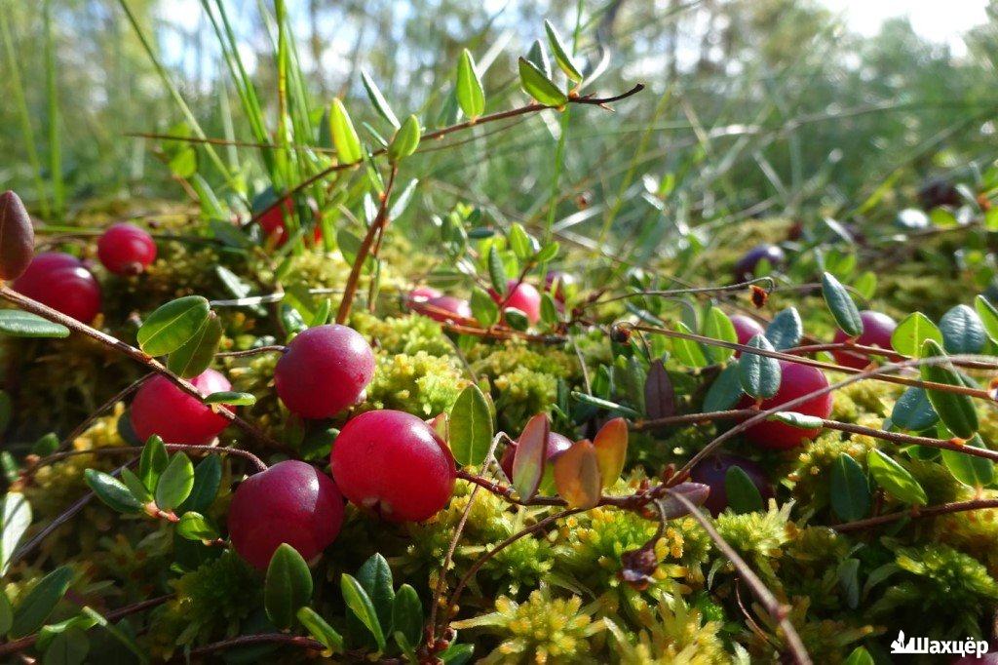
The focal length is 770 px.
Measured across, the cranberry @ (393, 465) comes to 1 cm.
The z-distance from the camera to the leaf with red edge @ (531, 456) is 8 cm.
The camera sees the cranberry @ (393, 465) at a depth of 8 cm.
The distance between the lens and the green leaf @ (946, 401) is 8 cm.
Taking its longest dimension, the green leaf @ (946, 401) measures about 1 cm.
